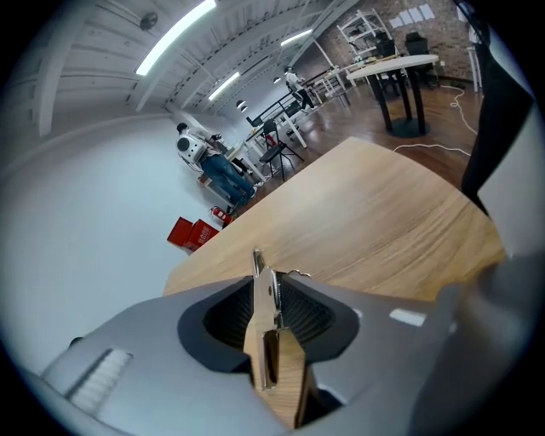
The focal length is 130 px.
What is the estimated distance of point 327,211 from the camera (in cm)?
13.0

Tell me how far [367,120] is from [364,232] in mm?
2285

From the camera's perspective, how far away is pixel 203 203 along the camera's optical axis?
1.67 m

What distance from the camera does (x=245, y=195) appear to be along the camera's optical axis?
6.331 feet

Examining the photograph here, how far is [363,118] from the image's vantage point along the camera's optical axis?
141.2 centimetres

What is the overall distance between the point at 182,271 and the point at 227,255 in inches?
8.95

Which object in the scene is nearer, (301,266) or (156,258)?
(301,266)

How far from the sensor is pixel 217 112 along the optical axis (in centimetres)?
327.6

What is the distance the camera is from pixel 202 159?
152.0cm

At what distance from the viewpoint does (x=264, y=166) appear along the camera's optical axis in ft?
8.06

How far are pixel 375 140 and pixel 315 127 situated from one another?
152.9cm

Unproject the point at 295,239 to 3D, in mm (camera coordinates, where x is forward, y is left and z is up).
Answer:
(135, -27, -25)

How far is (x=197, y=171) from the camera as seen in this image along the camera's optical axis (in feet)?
6.21

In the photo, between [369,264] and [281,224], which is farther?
[281,224]

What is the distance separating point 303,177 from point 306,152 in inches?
71.21

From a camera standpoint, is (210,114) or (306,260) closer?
(306,260)

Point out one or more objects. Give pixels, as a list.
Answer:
- metal clip (265, 289)

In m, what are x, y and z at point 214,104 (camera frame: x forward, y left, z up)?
(3.090, 1.809, 3.579)
